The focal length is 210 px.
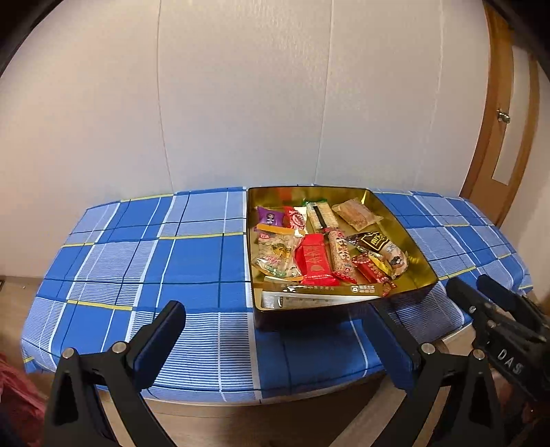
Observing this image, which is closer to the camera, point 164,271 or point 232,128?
point 164,271

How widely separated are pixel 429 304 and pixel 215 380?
33.9 cm

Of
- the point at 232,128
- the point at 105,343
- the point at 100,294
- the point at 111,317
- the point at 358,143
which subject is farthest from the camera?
the point at 358,143

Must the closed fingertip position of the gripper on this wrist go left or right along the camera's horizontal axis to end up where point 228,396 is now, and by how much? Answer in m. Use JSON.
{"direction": "left", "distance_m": 0.051}

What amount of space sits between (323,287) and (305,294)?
1.12 inches

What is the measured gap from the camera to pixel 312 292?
0.28m

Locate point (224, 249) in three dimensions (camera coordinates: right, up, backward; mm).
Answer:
(-83, -16, -358)

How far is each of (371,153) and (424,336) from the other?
50.7cm

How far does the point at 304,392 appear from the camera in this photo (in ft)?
0.66

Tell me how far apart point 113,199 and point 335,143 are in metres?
0.67

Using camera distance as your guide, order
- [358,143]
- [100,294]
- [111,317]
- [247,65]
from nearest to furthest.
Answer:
1. [111,317]
2. [100,294]
3. [247,65]
4. [358,143]

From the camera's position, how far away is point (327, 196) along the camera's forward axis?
45.2 centimetres

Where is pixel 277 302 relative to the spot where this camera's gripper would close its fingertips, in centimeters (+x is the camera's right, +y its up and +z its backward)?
(0.6, -4.8, -14.3)

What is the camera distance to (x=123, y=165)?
44.2 cm

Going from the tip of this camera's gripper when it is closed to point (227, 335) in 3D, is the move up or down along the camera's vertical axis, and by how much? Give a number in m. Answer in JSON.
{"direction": "down", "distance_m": 0.084}

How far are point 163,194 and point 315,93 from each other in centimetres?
48.1

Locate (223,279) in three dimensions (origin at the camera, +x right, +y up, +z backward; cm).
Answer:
(-7.4, -5.9, -30.9)

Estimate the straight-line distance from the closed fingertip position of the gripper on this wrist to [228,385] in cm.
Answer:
15.0

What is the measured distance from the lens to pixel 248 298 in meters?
0.28

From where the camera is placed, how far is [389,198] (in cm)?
52.9

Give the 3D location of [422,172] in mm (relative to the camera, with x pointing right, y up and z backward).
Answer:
(539, 245, -592)

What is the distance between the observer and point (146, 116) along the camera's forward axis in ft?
1.25

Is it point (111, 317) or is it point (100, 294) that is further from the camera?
point (100, 294)

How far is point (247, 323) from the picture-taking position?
0.26 m

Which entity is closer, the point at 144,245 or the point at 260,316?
the point at 260,316

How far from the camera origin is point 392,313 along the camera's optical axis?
10.43 inches

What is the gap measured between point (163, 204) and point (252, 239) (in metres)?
0.27
